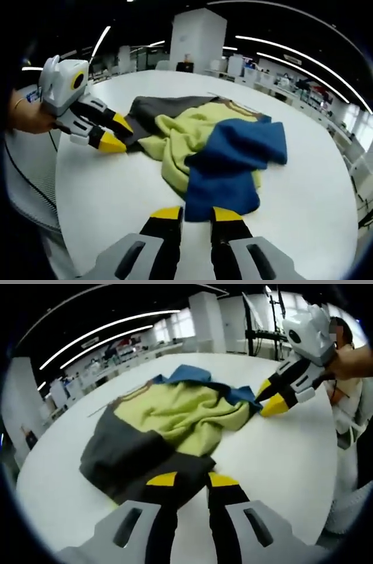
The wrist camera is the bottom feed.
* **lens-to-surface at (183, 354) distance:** 31.7 in
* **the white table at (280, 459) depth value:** 4.4 in
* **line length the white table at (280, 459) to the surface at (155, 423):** 7.6 in
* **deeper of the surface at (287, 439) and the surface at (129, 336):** the surface at (129, 336)
